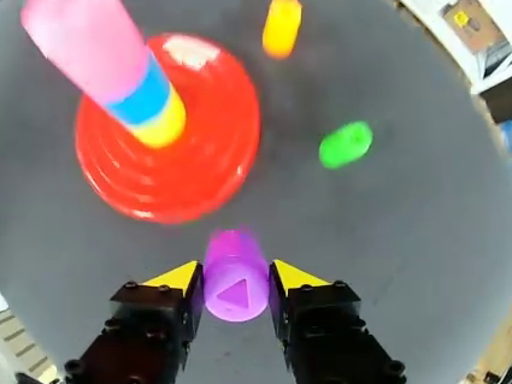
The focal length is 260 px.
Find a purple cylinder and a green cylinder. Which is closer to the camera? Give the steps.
Purple cylinder: pixel (236, 291), depth ≈ 9.0 cm
Green cylinder: pixel (346, 146), depth ≈ 18.4 cm
Compare the depths: 9.0 < 18.4
Answer: purple cylinder
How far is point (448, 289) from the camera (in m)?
0.223
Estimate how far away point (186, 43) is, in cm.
20.9
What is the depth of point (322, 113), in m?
0.234
